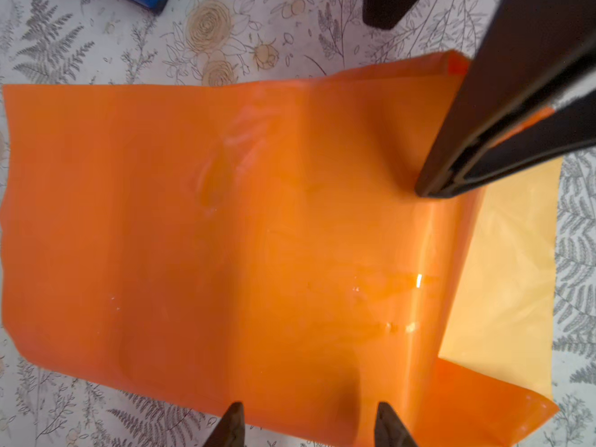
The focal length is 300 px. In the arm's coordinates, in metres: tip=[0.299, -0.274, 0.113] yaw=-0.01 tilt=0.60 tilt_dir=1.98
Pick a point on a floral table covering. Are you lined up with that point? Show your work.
Floral table covering: pixel (4, 431)
Going straight down, the gripper lands at: (323, 398)
Error right in the image ≈ -0.296 m
Error up in the image ≈ -0.086 m
Image right, in the arm's axes = (cos(yaw), sin(yaw)) = (cos(-0.01), sin(-0.01)) = (1.000, -0.010)
Image up, in the arm's axes = (-sin(yaw), cos(yaw)) = (0.010, 1.000)
Move = error right × image right + error up × image up = -0.296 × (1.000, -0.010) + (-0.086) × (0.010, 1.000) = (-0.297, -0.083) m
Goal = tip + move = (0.299, -0.274) + (-0.297, -0.083) = (0.002, -0.357) m
Length of the move = √((-0.297)² + (-0.083)²) = 0.308 m
Lined up (within 0.02 m)? 0.308 ≥ 0.02, so no
